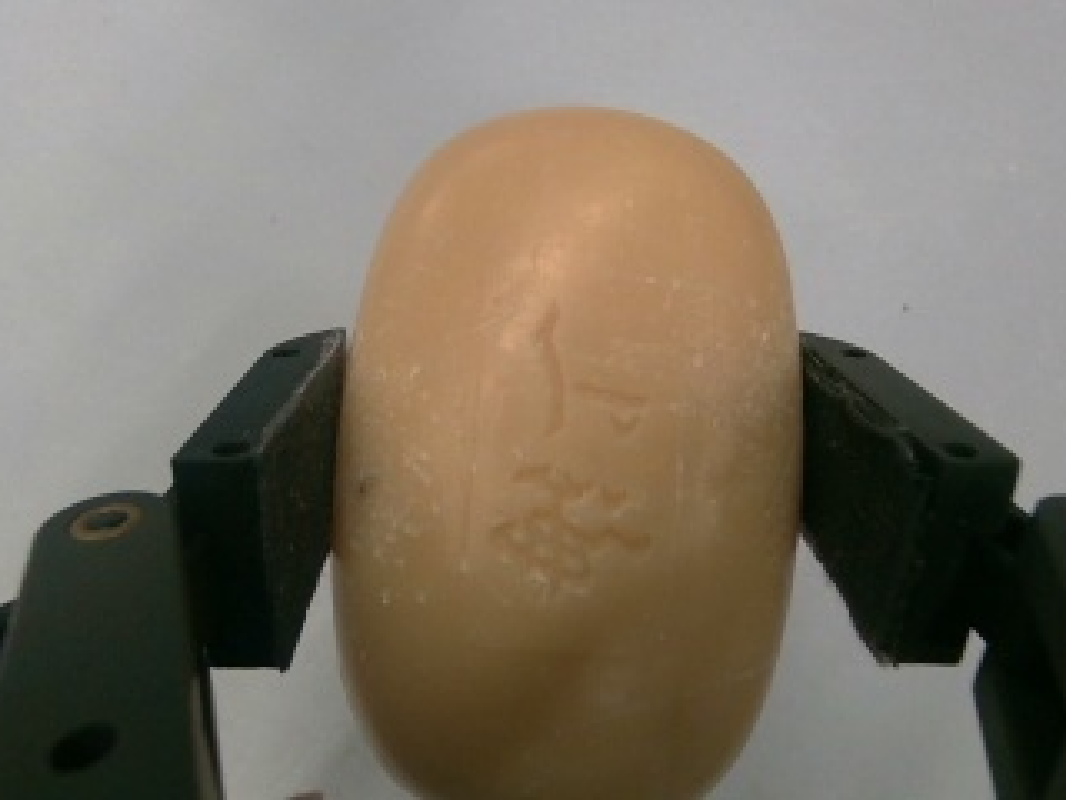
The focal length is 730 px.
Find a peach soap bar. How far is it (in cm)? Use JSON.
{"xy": [567, 485], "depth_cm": 7.5}
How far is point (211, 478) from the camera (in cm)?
6.9
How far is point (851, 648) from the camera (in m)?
0.149
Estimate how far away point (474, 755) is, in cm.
7.7
